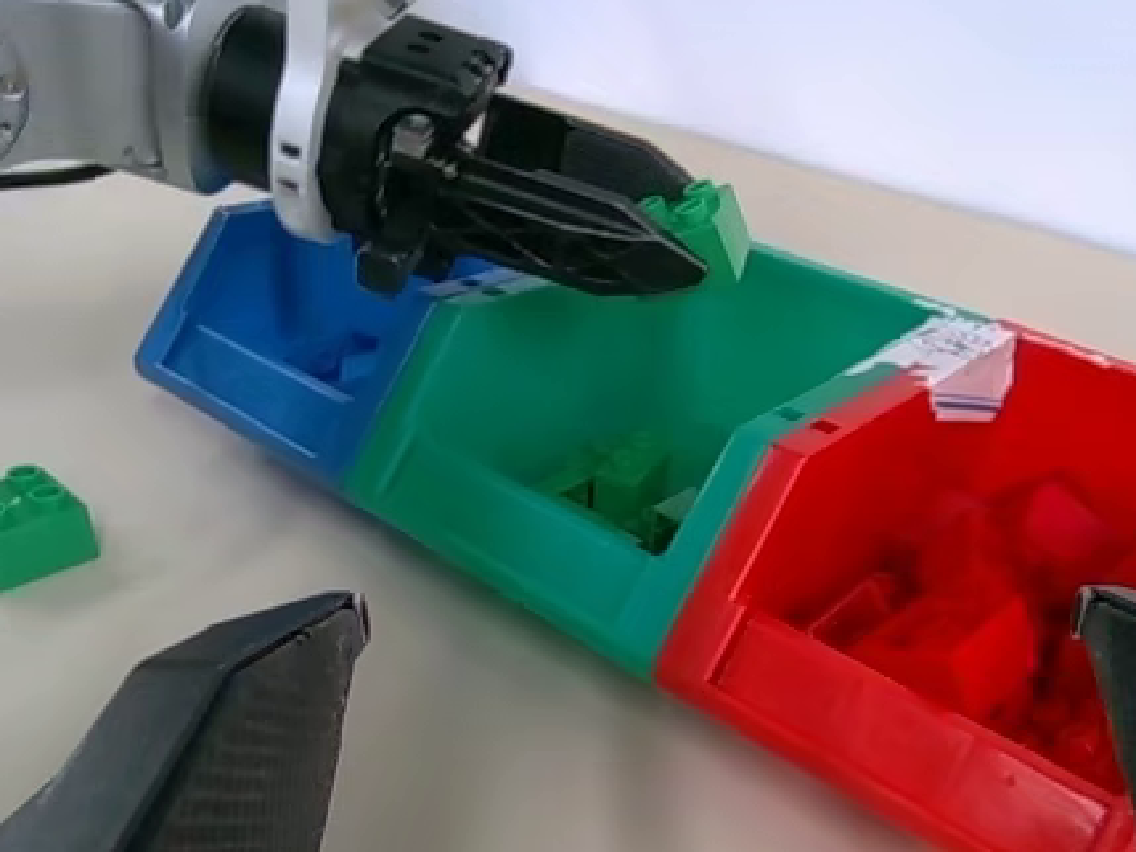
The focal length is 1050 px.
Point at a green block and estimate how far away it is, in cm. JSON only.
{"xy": [14, 530], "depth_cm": 30.5}
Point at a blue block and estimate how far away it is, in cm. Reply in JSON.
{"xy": [292, 332], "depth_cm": 40.1}
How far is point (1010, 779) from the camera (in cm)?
22.6
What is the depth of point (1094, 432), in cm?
33.0
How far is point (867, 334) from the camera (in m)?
0.361
